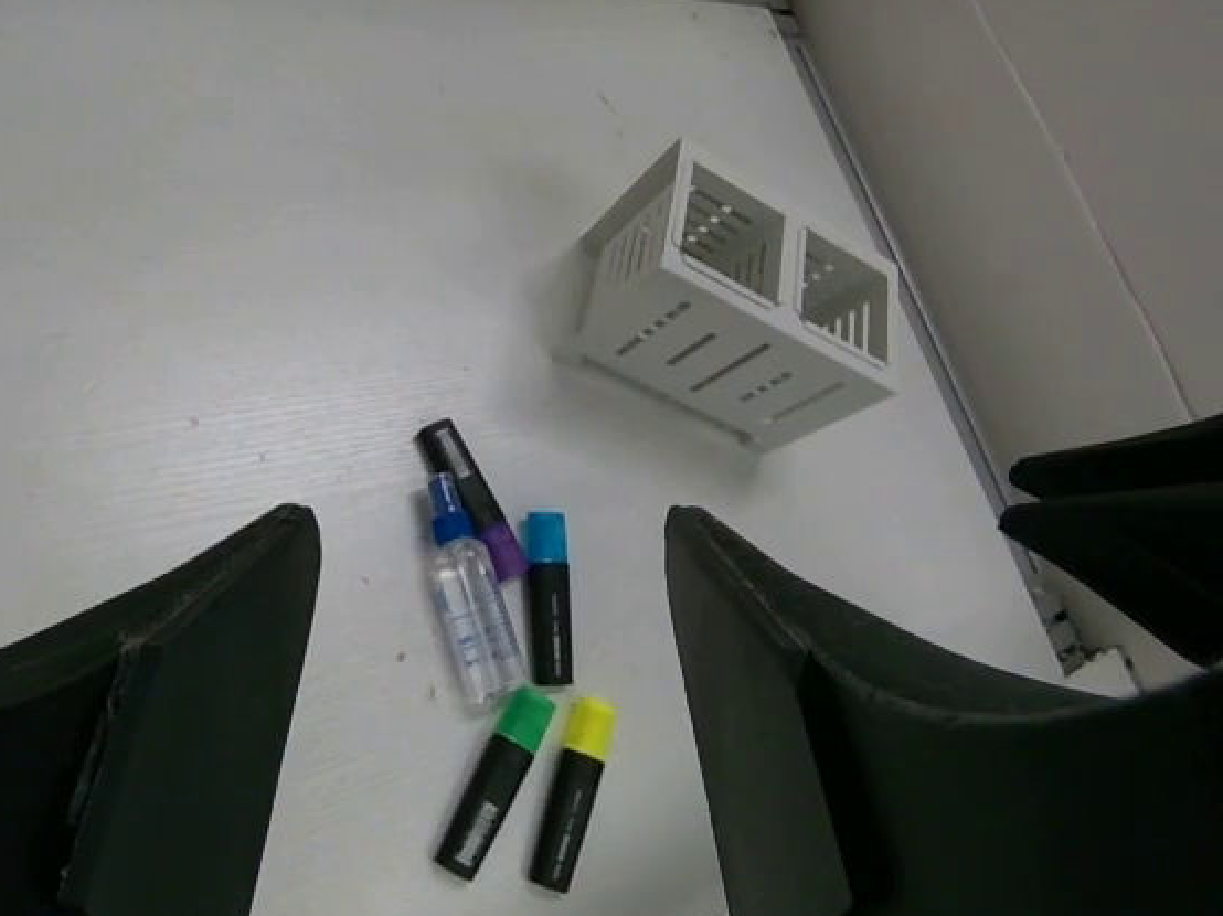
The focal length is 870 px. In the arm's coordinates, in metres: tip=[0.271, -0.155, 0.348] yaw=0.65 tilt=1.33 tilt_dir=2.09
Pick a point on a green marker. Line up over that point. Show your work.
Green marker: pixel (495, 784)
Spot straight below the gripper: (206, 705)
Offset right in the image ≈ 0.152 m
Offset up in the image ≈ -0.036 m
Image right, in the arm's axes = (cos(yaw), sin(yaw)) = (cos(0.65), sin(0.65)) = (0.796, 0.605)
Image up, in the arm's axes = (-sin(yaw), cos(yaw)) = (-0.605, 0.796)
Move = offset right × image right + offset up × image up = 0.152 × (0.796, 0.605) + (-0.036) × (-0.605, 0.796) = (0.143, 0.063) m
New position = tip + move = (0.271, -0.155) + (0.143, 0.063) = (0.414, -0.092) m
Length of the move = √(0.143² + 0.063²) = 0.156 m
Lined up before moving (within 0.02 m)? 0.156 ≥ 0.02, so no
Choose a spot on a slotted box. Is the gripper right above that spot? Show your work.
Slotted box: pixel (725, 305)
Spot straight below the gripper: (206, 705)
Offset right in the image ≈ 0.243 m
Offset up in the image ≈ 0.221 m
Image right, in the arm's axes = (cos(yaw), sin(yaw)) = (cos(0.65), sin(0.65)) = (0.796, 0.605)
Image up, in the arm's axes = (-sin(yaw), cos(yaw)) = (-0.605, 0.796)
Move = offset right × image right + offset up × image up = 0.243 × (0.796, 0.605) + 0.221 × (-0.605, 0.796) = (0.060, 0.323) m
New position = tip + move = (0.271, -0.155) + (0.060, 0.323) = (0.331, 0.168) m
Length of the move = √(0.060² + 0.323²) = 0.329 m
Lined up (within 0.02 m)? 0.329 ≥ 0.02, so no
